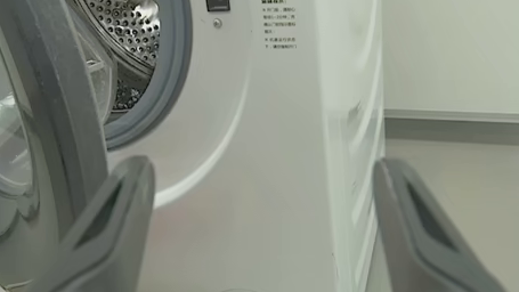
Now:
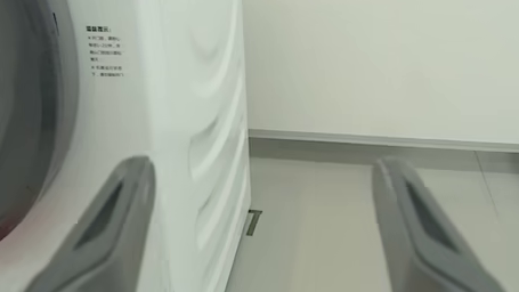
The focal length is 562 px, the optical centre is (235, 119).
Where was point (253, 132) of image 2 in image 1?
[392, 112]
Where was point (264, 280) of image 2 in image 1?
hidden
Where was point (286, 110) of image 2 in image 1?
[418, 88]
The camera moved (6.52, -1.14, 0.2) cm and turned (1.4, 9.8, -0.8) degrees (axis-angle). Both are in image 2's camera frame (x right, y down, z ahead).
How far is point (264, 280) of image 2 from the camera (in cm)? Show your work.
Match in image 1: hidden, so can't triangulate
Depth ≈ 86.3 cm
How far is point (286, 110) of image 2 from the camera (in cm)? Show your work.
Match in image 1: (418, 88)
Lens distortion: small
Without the rotation = (418, 88) rotated by (-1.4, -9.8, 0.8) degrees = (317, 105)
Parallax in x = 317 − 286 = 31 px
Pixels from centre = 317 − 235 = 82 px
Depth = (focal length × move right − pixels from centre × move ahead) ÷ parallax = (562 × 6.52 − 82 × 0.2) ÷ 31 = (3664.24 − 16.4) ÷ 31 = 3647.84 ÷ 31 = 117.7 cm
